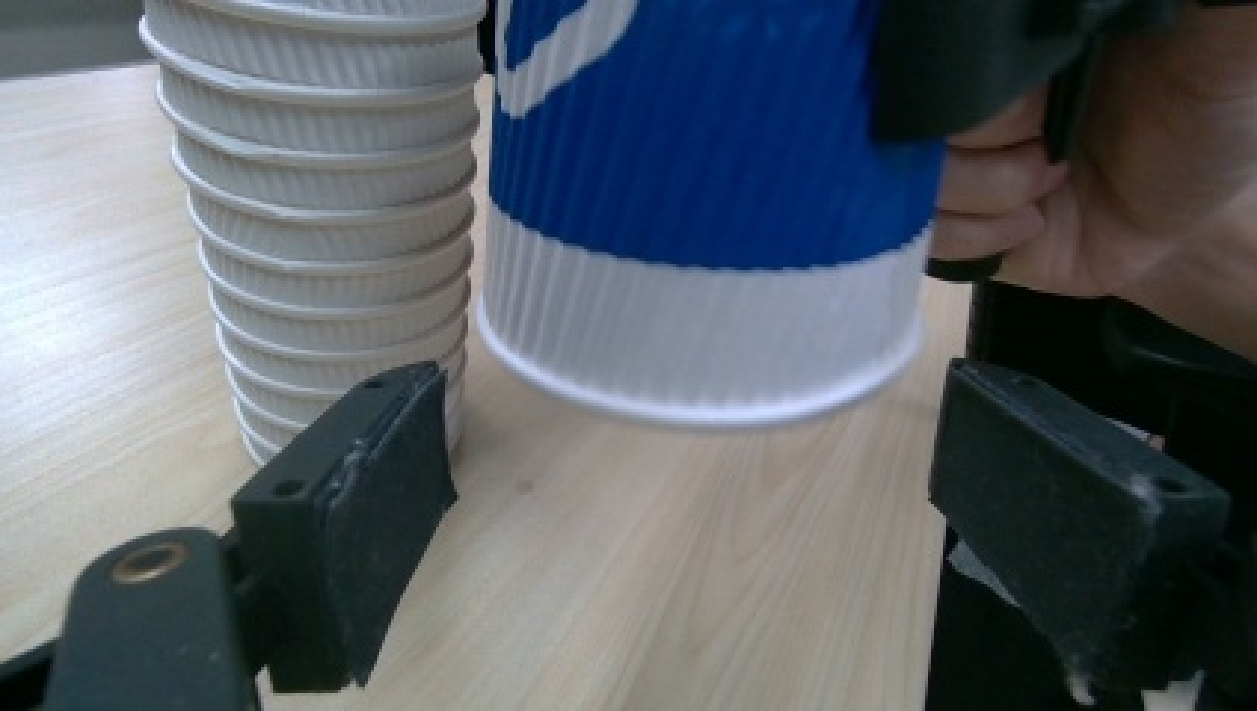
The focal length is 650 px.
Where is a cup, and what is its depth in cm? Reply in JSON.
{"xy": [704, 256], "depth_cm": 8.6}
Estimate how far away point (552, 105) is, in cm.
8.5
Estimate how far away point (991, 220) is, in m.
0.170
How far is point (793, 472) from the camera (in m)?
0.273
